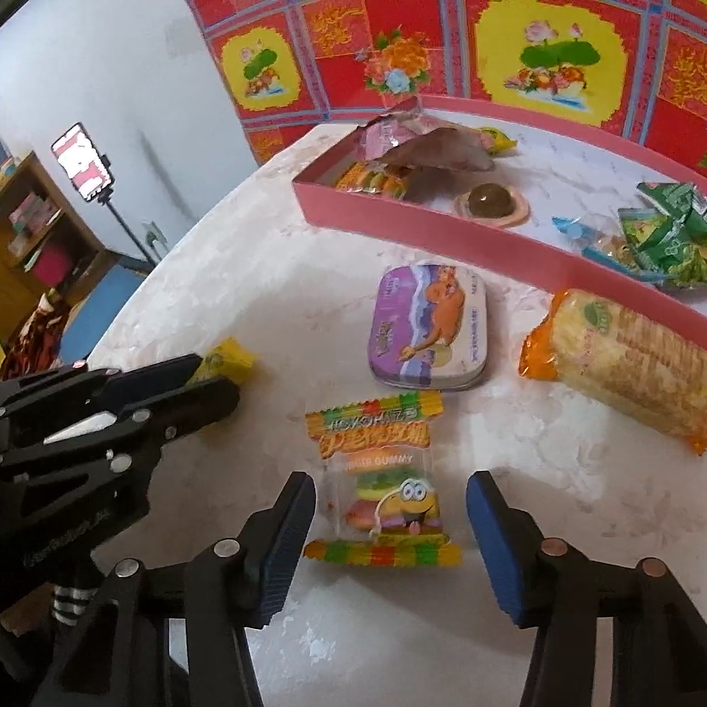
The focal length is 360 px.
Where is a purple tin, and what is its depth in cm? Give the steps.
Position in the image: (427, 340)
Edge pixels: (372, 326), (486, 326)
Size in the image = 486 − 372 = 114 px
Physical size ≈ 4.6 cm
Distance from the camera = focal length × physical size ÷ size in the image = 360 × 4.6 ÷ 114 = 14.5 cm
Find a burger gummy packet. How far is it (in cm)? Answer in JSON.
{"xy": [379, 493], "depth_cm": 10.8}
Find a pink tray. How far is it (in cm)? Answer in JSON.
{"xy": [401, 220], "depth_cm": 16.6}
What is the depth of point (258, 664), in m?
0.103
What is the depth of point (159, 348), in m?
0.178
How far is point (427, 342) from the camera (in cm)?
13.6
